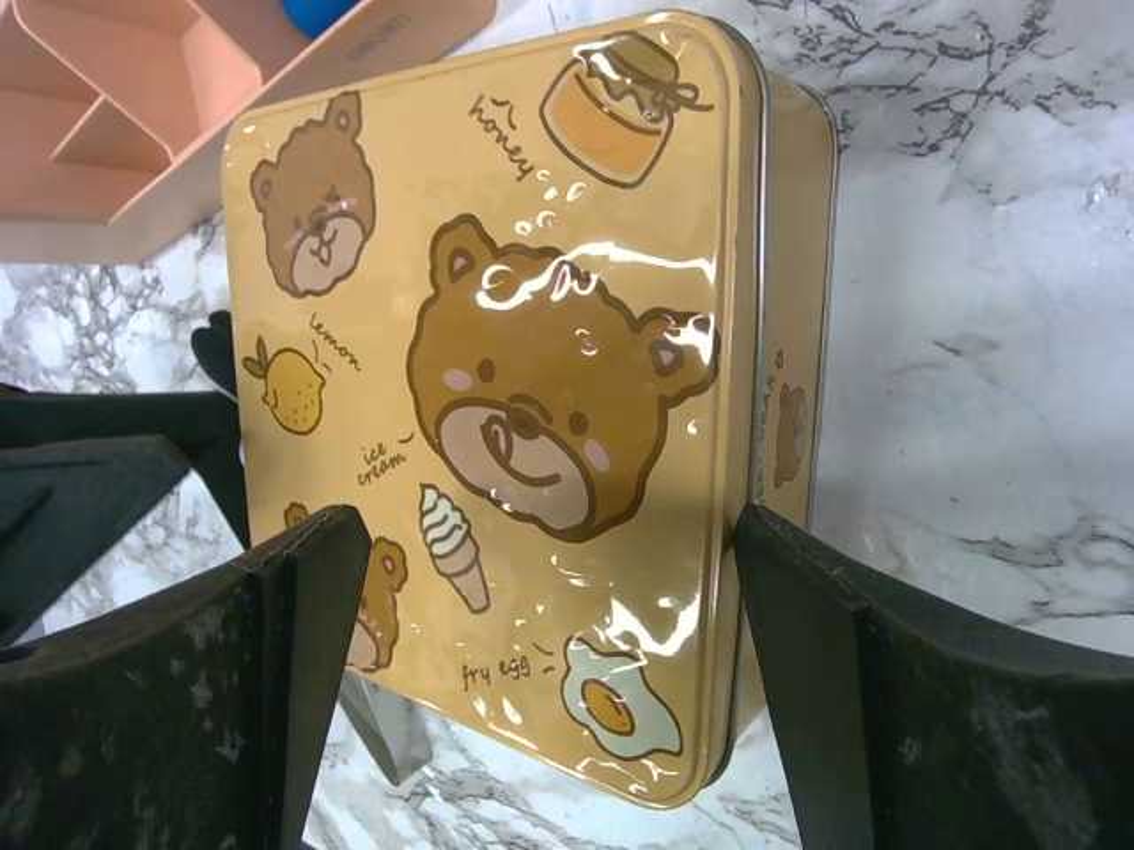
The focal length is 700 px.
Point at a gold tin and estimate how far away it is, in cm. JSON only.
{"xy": [528, 266], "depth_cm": 16.2}
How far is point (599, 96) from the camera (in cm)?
14.4
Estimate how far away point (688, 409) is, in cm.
14.4
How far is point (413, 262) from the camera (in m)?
0.183
